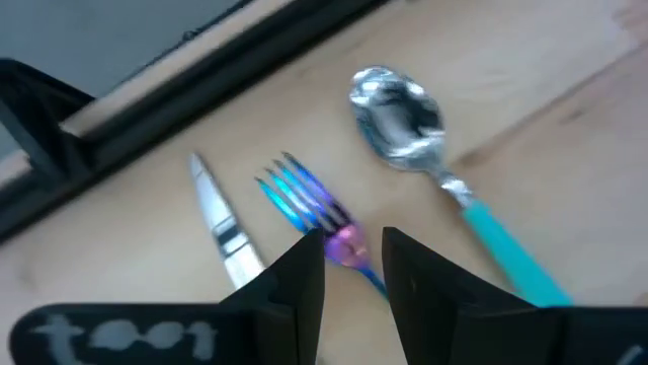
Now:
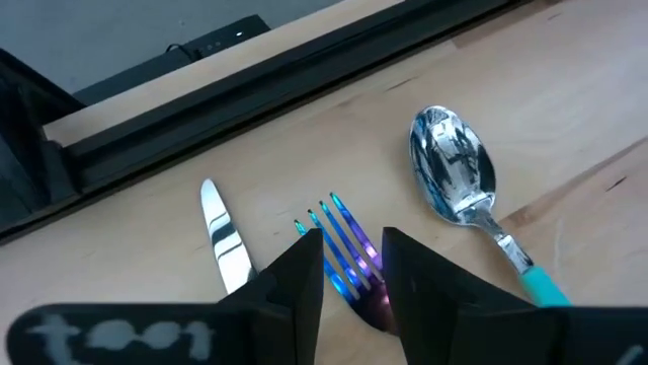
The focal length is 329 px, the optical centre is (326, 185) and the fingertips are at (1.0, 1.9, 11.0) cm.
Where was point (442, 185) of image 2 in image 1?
[390, 136]
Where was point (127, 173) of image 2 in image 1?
[130, 151]
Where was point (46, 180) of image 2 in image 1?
[65, 164]
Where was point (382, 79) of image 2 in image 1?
[343, 39]
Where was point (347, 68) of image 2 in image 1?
[310, 32]
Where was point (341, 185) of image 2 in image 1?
[302, 142]
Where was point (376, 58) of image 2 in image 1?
[337, 18]
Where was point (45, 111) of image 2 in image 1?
[61, 111]
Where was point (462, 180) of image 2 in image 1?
[408, 131]
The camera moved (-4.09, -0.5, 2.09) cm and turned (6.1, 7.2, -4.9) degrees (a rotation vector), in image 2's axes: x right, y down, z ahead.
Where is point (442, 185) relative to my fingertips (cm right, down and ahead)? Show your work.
Same point in image 1: (390, 136)
Lens distortion: small
With the camera's turn undone = (390, 136) rotated by (-6.1, -7.2, 4.9) degrees = (350, 176)
Shift in x = 350 − 442 = -92 px
Pixels from centre = 350 − 326 = 24 px
Depth = (focal length × move right − pixels from centre × move ahead) ÷ shift = (329 × (-4.09) − 24 × 2.09) ÷ (-92) = (-1345.61 − 50.16) ÷ (-92) = -1395.77 ÷ (-92) = 15.2 cm
Right of the camera = (x − centre x) × depth ÷ focal length = (442 − 326) × 15.2 ÷ 329 = 5.4 cm
Down from the camera = (y − centre y) × depth ÷ focal length = (185 − 185) × 15.2 ÷ 329 = 0.0 cm
Offset = (right, down, depth) − fingertips = (5.4, 0.0, 15.2) − (1.0, 1.9, 11.0) = (4.4, -1.9, 4.2) cm
If I closed now, would that point be between the fingertips? no
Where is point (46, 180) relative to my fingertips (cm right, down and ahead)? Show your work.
Same point in image 1: (65, 164)
Lens distortion: small
With the camera's turn undone = (65, 164) rotated by (-6.1, -7.2, 4.9) degrees = (-7, 172)
Shift in x = -7 − 46 = -53 px
Pixels from centre = -7 − 326 = -333 px
Depth = (focal length × move right − pixels from centre × move ahead) ÷ shift = (329 × (-4.09) − (-333) × 2.09) ÷ (-53) = (-1345.61 − (-695.97)) ÷ (-53) = -649.64 ÷ (-53) = 12.3 cm
Right of the camera = (x − centre x) × depth ÷ focal length = (46 − 326) × 12.3 ÷ 329 = -10.5 cm
Down from the camera = (y − centre y) × depth ÷ focal length = (180 − 185) × 12.3 ÷ 329 = -0.2 cm
Offset = (right, down, depth) − fingertips = (-10.5, -0.2, 12.3) − (1.0, 1.9, 11.0) = (-11.5, -2.1, 1.3) cm
If I closed now, would that point be between the fingertips? no
